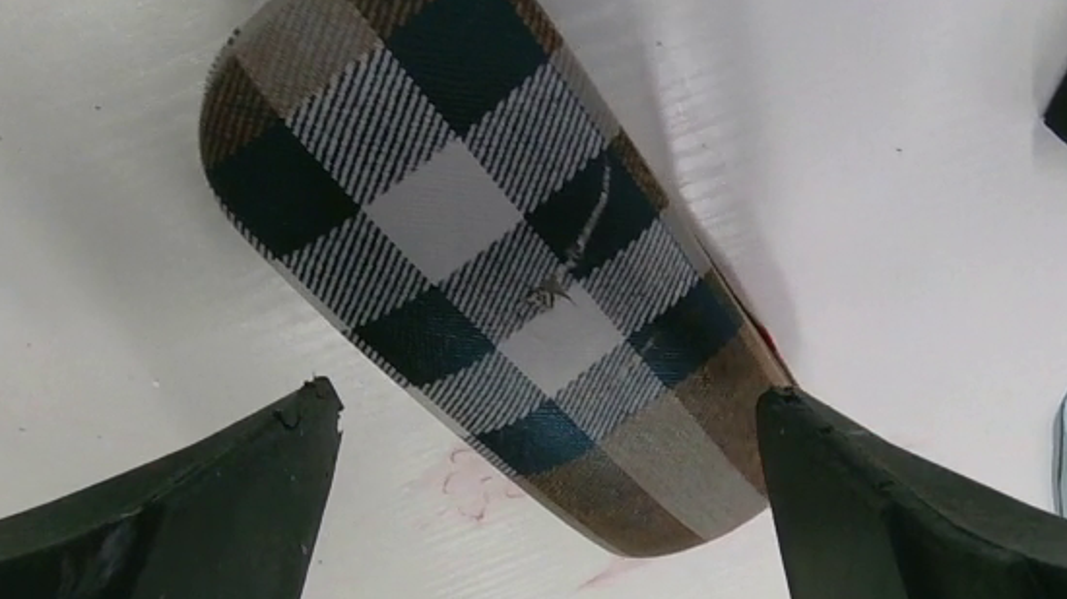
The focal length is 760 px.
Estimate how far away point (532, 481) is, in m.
0.158
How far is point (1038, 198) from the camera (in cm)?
18.8
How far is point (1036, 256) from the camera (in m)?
0.200
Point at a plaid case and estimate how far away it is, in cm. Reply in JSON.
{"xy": [408, 140], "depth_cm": 11.0}
